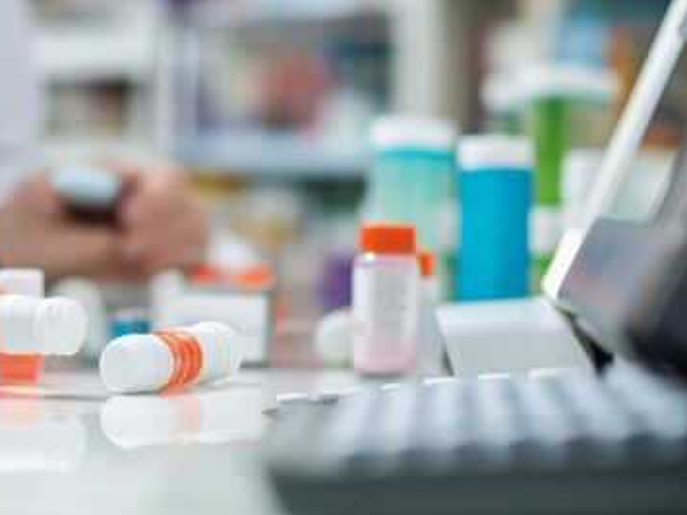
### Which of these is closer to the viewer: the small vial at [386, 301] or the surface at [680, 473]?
The surface at [680, 473].

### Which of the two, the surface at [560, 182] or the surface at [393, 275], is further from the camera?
The surface at [560, 182].

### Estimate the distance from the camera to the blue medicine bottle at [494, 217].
Roughly 111.4 cm.

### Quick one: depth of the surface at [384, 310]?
Roughly 103.6 cm.

